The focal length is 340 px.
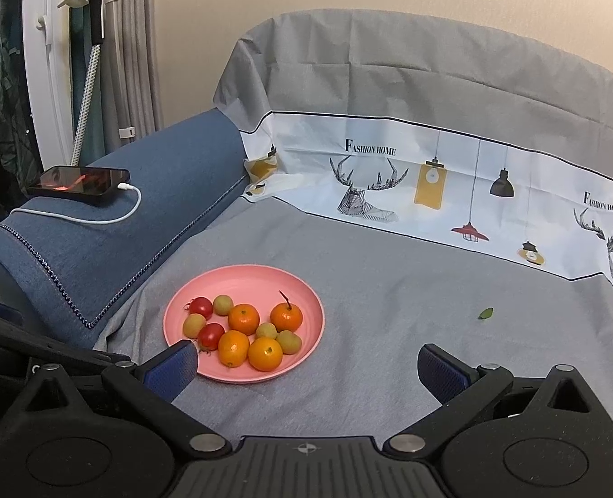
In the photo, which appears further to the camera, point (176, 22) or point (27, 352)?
point (176, 22)

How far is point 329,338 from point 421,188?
0.456 m

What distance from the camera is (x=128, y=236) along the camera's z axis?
1.342ft

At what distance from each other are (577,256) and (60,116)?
4.954ft

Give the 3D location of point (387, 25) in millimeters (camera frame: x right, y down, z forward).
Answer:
(180, -509, 633)

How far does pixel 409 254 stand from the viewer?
0.570 meters

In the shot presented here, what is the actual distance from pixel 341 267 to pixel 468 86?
501mm

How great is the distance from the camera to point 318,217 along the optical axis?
65.9cm

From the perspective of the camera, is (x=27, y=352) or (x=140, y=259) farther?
(x=140, y=259)

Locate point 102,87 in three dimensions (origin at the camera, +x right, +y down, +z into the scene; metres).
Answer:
(-0.573, -0.462, 0.752)

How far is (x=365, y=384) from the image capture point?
35.1cm

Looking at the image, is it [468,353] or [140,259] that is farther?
[140,259]

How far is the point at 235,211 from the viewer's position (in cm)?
65.6

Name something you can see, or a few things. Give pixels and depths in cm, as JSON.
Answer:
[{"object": "pink plate", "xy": [262, 279], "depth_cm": 47.9}, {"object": "small green leaf", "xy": [486, 314], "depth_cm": 44.5}]

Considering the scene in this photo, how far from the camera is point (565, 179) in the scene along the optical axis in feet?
2.010

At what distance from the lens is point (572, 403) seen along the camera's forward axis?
0.063 metres

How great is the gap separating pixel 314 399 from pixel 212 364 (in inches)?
4.79

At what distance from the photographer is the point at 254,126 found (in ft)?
2.383
